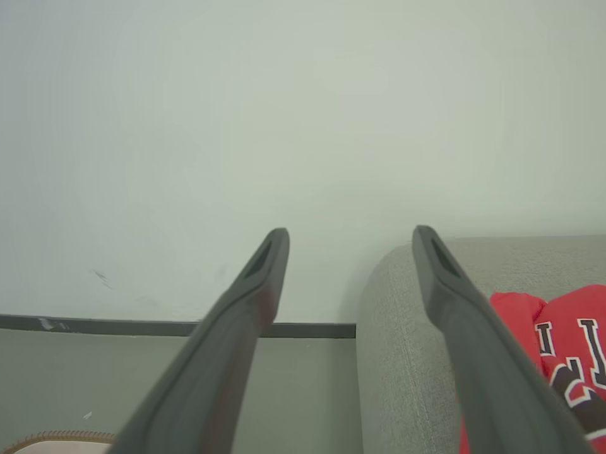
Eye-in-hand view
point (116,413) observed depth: 584 mm.
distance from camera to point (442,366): 259 mm.
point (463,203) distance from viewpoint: 476 mm.
